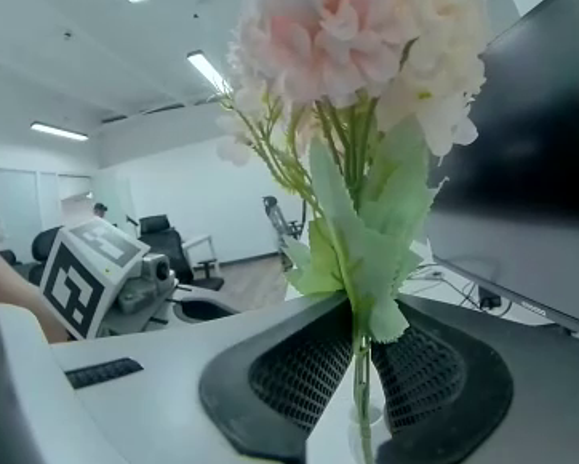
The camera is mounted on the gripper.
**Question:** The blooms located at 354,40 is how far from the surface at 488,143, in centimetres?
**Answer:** I'd say 27cm.

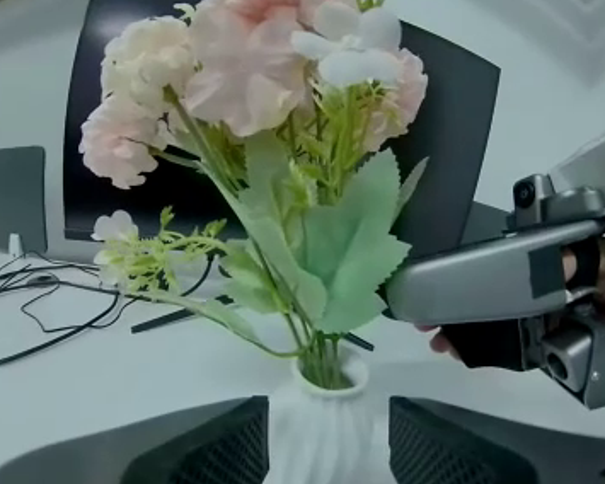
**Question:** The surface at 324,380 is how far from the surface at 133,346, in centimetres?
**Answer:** I'd say 28cm.

